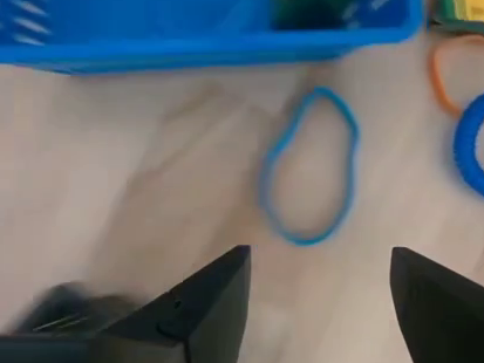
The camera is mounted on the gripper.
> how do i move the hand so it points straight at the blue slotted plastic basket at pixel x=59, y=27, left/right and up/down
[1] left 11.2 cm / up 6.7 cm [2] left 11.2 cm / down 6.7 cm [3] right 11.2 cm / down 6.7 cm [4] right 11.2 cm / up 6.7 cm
[1] left 11.2 cm / up 6.7 cm
